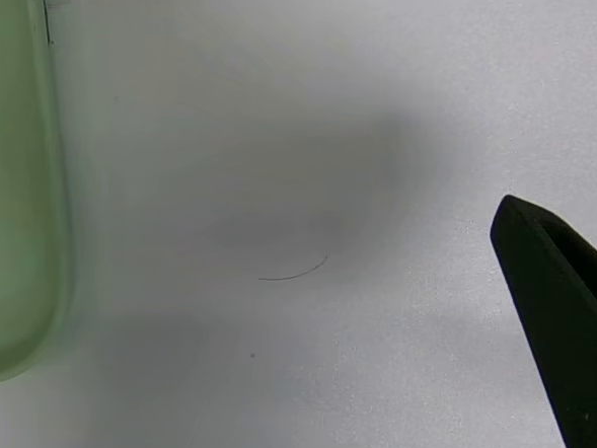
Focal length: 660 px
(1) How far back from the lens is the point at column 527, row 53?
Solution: approx. 18.2 centimetres
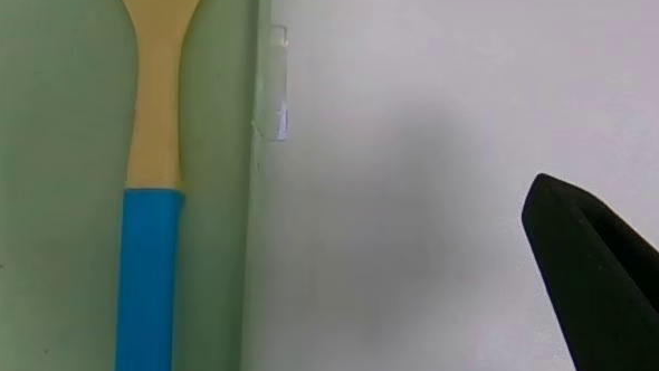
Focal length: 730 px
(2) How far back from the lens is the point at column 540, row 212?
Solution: approx. 13.3 centimetres
